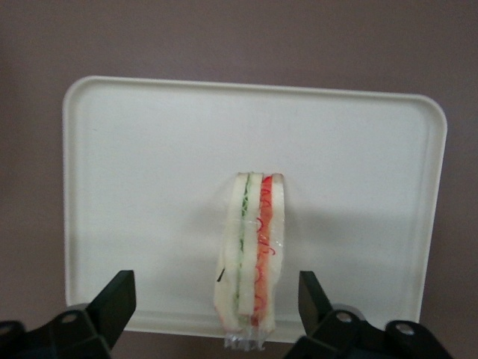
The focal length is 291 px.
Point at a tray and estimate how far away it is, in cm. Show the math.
Position in the image: (142, 149)
Opposite edges: (64, 201), (432, 223)
Size in the image = sqrt((432 - 64)^2 + (223 - 201)^2) = 369 px
Actual size ≈ 38.8 cm
Depth = focal length * actual size / size in the image = 291 * 38.8 / 369 = 30.6 cm
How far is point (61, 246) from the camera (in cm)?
31.6
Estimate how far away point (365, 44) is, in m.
0.282
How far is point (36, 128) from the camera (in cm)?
30.1
